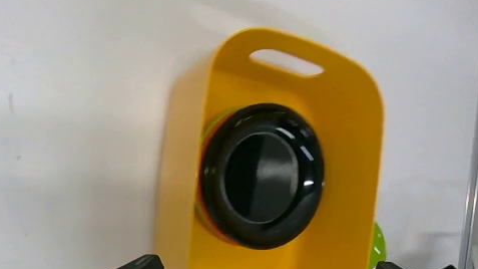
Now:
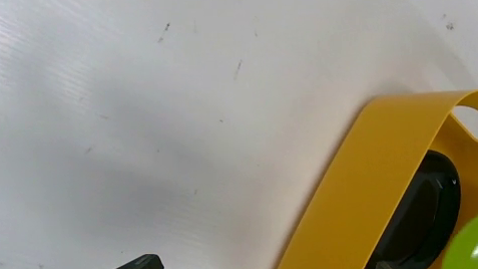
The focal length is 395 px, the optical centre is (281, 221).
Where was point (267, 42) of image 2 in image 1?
[29, 65]
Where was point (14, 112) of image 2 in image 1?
out of view
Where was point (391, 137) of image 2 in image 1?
[185, 109]
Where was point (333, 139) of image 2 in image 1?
[157, 130]
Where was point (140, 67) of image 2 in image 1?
out of view
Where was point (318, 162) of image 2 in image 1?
[151, 157]
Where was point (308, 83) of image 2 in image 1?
[99, 88]
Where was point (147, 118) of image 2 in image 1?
out of view
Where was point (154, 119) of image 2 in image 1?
out of view
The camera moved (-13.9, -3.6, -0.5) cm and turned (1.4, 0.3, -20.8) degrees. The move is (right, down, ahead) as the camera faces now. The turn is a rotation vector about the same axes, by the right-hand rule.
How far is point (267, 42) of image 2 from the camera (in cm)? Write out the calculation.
In image 1: (29, 65)
Lens distortion: small
Corrected for the turn = (29, 65) rotated by (-1.4, -0.3, 20.8) degrees = (99, -3)
Disparity in x = 99 − 267 = -168 px
Pixels from centre = 99 − 281 = -182 px
Depth = (focal length × move right − pixels from centre × move ahead) / disparity = (395 × (-13.9) − (-182) × (-0.5)) / (-168) = (-5490.5 − 91) / (-168) = -5581.5 / (-168) = 33.2 cm
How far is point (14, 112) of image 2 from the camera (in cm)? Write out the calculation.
In image 1: out of view, so can't triangulate
Depth ≈ 25.7 cm
